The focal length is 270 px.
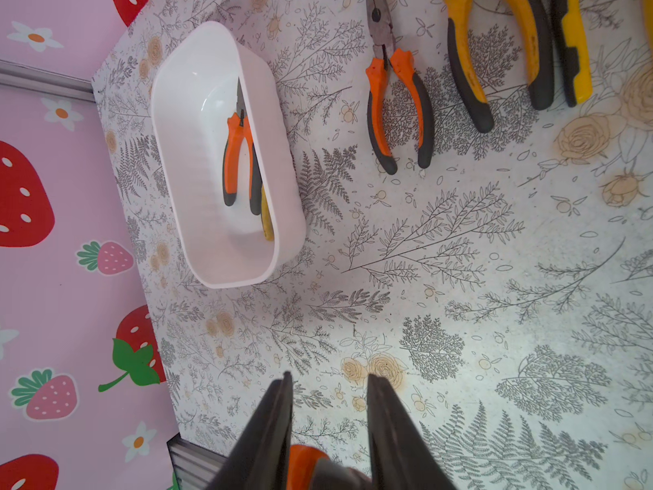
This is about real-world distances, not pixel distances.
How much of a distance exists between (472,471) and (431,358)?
0.107 meters

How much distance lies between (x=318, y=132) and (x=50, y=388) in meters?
0.631

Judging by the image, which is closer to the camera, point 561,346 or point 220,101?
point 561,346

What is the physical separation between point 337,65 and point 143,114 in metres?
0.390

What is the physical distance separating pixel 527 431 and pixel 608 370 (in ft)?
0.265

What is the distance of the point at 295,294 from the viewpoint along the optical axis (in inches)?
13.91

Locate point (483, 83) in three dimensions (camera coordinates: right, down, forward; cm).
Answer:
(12.2, -11.8, 21.2)

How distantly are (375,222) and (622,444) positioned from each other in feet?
0.800

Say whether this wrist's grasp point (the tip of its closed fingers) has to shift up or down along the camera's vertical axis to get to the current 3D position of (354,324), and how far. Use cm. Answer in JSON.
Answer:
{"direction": "down", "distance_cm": 3.4}

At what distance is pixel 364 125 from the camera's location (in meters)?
0.268

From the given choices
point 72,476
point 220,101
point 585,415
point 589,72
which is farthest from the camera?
point 72,476

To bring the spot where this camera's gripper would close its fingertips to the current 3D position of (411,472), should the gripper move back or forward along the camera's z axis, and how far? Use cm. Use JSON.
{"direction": "back", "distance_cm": 3.6}

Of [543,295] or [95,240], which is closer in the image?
[543,295]

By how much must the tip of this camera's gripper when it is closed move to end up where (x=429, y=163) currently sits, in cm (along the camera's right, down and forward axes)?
(8.7, -11.4, 13.6)

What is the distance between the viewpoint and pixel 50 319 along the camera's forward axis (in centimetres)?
50.5

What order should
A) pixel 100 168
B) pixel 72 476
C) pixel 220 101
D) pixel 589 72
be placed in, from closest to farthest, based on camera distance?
pixel 589 72, pixel 220 101, pixel 72 476, pixel 100 168

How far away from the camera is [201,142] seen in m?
0.368

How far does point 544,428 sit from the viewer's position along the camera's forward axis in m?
0.231

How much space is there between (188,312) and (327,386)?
0.982ft

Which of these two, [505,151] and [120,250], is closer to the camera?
[505,151]

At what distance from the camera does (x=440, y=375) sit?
0.885 feet

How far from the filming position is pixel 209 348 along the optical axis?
0.483 meters

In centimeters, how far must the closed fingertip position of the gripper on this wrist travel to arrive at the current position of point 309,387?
30.2

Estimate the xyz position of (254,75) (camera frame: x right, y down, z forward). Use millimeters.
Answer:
(-73, -160, 275)

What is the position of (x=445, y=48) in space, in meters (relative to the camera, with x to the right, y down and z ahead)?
(0.097, -0.150, 0.221)

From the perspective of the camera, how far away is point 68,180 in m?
0.552

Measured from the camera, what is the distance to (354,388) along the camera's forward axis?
32.9 cm
